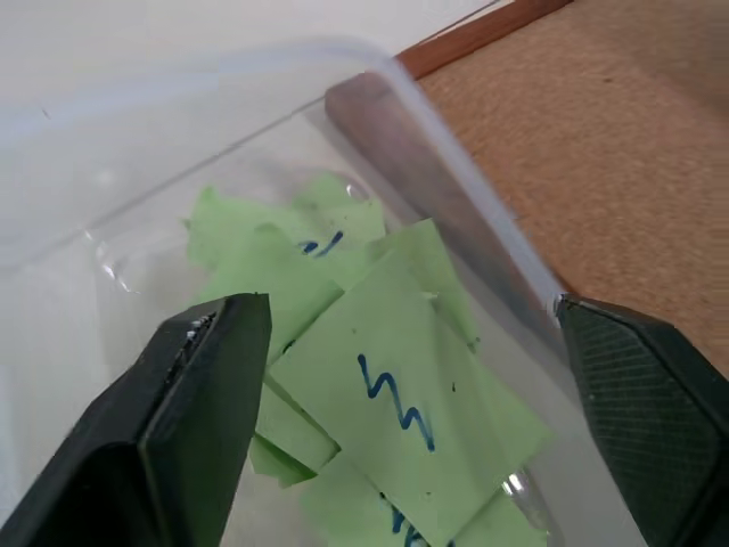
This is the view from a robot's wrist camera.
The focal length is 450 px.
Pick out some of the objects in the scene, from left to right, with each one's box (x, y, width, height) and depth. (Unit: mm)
- green paper note: [188, 188, 197, 83], 174 mm
- green paper note: [197, 224, 146, 140], 145 mm
- green paper note: [248, 435, 68, 53], 131 mm
- green paper note: [256, 385, 82, 87], 130 mm
- green paper note: [270, 252, 279, 293], 137 mm
- green paper note: [292, 173, 63, 37], 190 mm
- green paper note: [319, 219, 161, 129], 162 mm
- cork board: [327, 0, 402, 376], 227 mm

